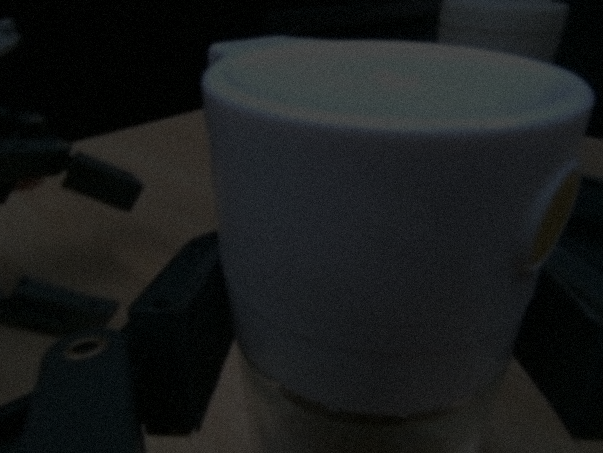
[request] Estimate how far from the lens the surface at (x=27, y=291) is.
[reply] 7.0 inches
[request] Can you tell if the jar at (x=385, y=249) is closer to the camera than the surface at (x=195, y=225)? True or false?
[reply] true
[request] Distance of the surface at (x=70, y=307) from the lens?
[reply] 7.1 inches
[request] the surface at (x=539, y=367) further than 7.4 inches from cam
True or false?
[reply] false
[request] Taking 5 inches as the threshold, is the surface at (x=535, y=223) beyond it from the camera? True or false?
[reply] false
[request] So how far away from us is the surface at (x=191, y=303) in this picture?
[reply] 2.7 inches
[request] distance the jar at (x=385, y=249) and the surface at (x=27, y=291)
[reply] 6.9 inches
